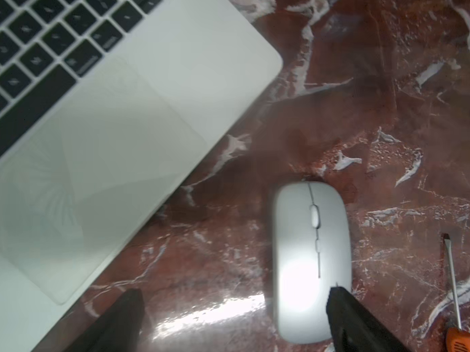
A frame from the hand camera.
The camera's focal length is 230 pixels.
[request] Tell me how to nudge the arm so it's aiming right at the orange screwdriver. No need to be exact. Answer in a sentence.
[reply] The offset is 0.18 meters to the right and 0.11 meters down.
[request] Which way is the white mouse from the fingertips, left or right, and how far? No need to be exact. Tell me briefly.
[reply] 0.05 meters to the right, roughly.
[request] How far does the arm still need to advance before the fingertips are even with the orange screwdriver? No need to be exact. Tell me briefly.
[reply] Estimated 0.04 meters.
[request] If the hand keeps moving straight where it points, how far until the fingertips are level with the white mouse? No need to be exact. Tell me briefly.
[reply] Something like 0.05 meters.
